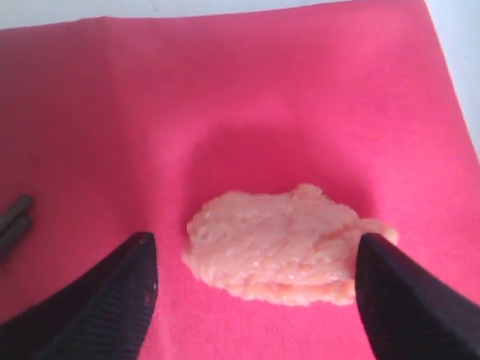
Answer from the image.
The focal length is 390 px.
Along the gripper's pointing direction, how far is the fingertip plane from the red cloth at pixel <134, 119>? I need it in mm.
around 37mm
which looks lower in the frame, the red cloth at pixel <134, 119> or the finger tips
the finger tips
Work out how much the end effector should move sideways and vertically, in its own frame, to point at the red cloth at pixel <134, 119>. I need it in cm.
4.3cm left, 3.3cm up
